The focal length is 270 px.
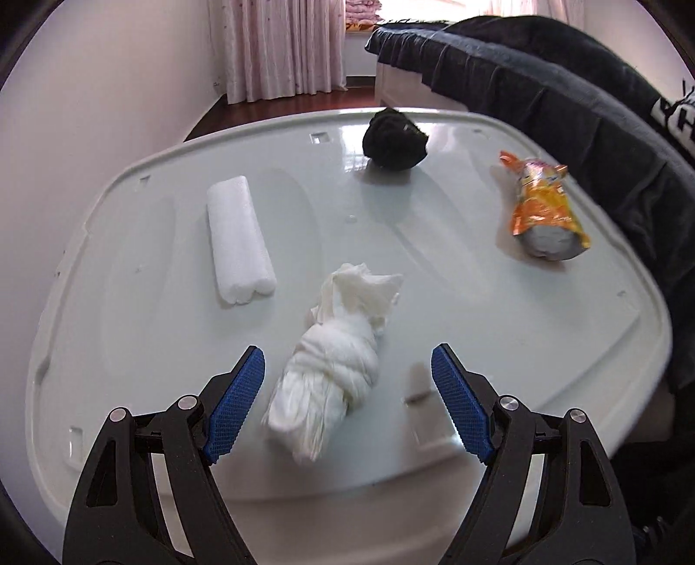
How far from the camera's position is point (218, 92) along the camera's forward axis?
1283mm

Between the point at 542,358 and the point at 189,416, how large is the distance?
177 mm

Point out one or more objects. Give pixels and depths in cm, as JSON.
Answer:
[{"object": "white foam roll", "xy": [239, 234], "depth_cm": 16.1}, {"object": "orange snack bag", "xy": [543, 204], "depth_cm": 15.6}, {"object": "twisted white tissue wad", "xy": [335, 364], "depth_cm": 10.3}]

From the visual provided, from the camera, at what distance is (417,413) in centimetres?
11.2

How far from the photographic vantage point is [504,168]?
24.6 cm

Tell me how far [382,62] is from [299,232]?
1.043 meters

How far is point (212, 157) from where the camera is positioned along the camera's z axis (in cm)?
25.2

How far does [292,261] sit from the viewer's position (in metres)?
0.164

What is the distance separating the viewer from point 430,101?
0.665 meters

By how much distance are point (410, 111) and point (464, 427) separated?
37.5cm

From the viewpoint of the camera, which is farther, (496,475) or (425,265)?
(425,265)

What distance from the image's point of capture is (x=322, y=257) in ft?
0.544

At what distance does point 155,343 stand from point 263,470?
0.099m

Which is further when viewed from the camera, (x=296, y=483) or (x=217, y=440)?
(x=296, y=483)

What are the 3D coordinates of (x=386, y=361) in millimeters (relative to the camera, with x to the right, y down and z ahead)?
(19, 40, 128)

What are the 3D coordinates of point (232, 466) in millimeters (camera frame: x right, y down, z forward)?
(-55, 87, 94)

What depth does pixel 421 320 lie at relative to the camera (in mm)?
141
